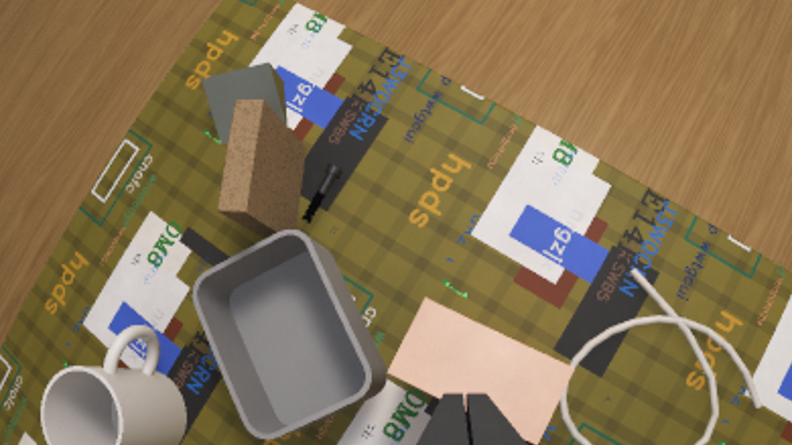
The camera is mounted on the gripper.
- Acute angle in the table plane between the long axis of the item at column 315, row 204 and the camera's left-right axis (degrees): 61
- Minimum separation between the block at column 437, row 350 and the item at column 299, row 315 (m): 0.016
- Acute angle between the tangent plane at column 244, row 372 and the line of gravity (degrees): 1
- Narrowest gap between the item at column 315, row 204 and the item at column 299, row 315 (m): 0.016
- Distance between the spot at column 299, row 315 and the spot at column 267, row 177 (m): 0.109
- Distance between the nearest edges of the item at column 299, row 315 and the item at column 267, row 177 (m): 0.007
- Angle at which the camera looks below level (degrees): 74
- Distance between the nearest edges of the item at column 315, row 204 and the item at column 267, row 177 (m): 0.005
